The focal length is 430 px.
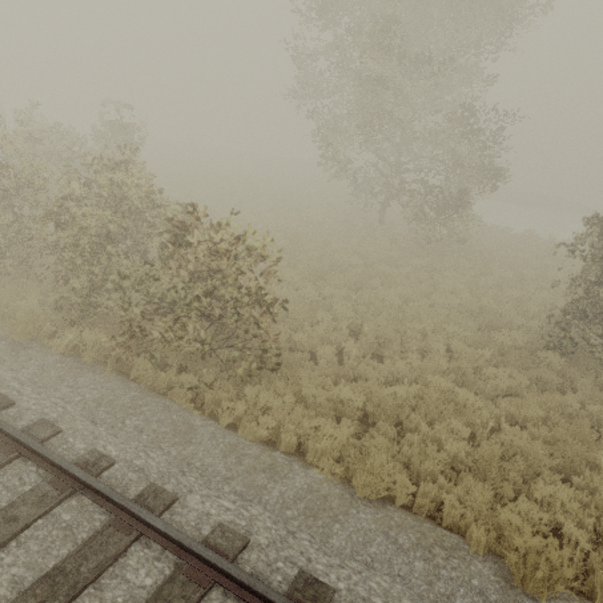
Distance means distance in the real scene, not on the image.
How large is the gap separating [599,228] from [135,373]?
36.0ft

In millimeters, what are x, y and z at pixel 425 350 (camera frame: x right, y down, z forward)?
(3220, 1252, 10918)

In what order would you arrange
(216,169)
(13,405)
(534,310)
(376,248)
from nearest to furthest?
(13,405), (534,310), (376,248), (216,169)

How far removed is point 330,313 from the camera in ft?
39.4

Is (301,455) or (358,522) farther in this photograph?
(301,455)

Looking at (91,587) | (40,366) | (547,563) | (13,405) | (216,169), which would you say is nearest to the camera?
(91,587)

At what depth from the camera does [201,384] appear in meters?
7.98

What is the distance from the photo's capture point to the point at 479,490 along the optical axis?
19.8ft

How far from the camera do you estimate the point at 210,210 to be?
20540 mm

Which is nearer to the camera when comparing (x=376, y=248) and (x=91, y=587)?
(x=91, y=587)

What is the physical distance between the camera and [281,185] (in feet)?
102

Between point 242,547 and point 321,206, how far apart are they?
22.6 meters

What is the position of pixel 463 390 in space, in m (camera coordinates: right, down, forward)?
(3.17, 1.72, 8.21)

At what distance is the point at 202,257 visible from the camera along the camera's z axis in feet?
23.1

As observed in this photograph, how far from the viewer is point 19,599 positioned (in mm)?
4050

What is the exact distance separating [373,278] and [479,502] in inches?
360

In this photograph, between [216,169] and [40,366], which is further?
[216,169]

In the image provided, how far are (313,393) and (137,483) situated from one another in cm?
329

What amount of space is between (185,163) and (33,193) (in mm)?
29067

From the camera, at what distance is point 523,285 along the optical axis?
1563 centimetres
